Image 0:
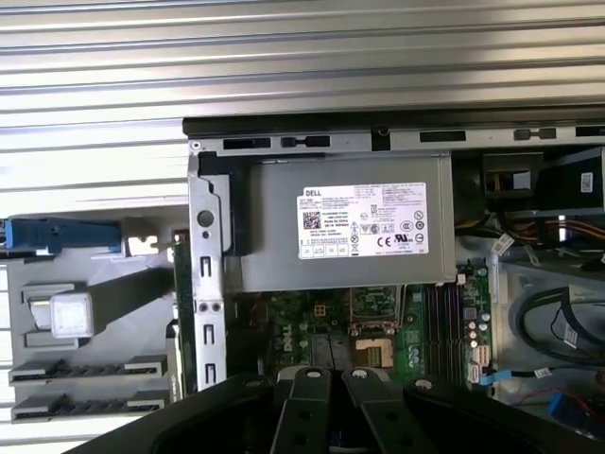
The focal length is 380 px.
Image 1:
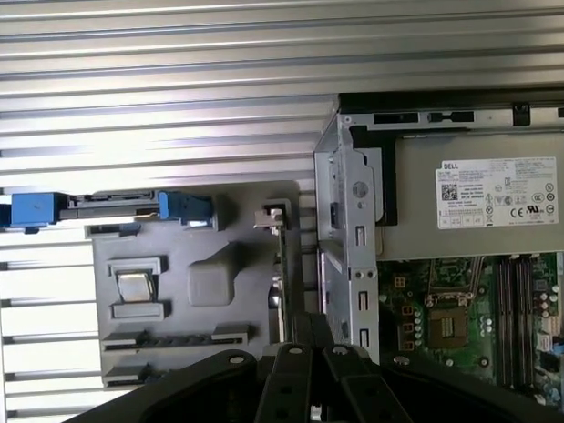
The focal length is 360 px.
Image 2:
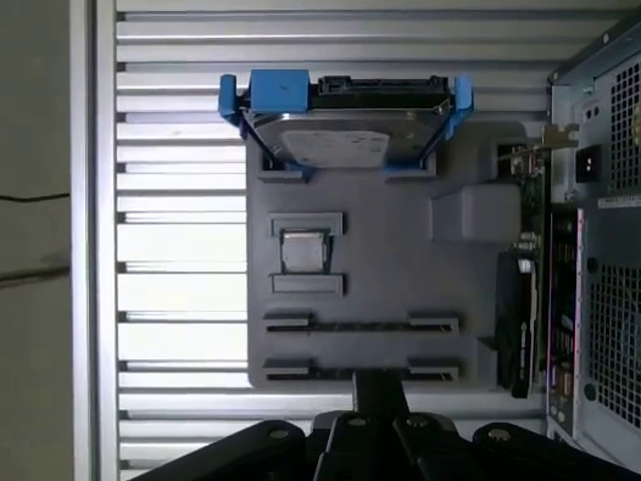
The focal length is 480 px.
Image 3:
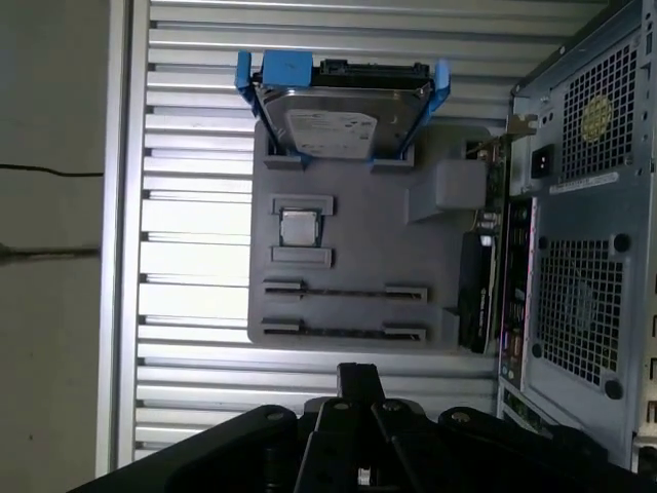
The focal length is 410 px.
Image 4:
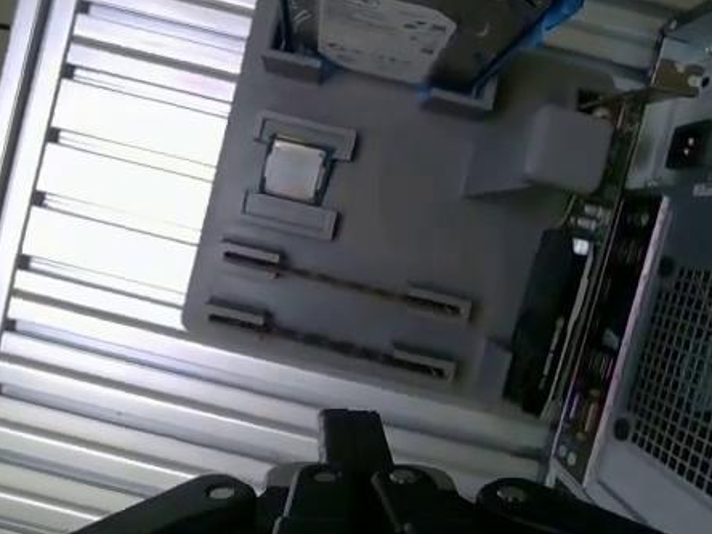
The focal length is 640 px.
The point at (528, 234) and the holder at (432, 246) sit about 6 cm from each other.
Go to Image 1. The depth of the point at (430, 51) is 38 cm.
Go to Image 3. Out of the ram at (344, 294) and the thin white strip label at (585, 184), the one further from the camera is the ram.
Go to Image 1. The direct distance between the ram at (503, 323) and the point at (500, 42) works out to 29 cm.
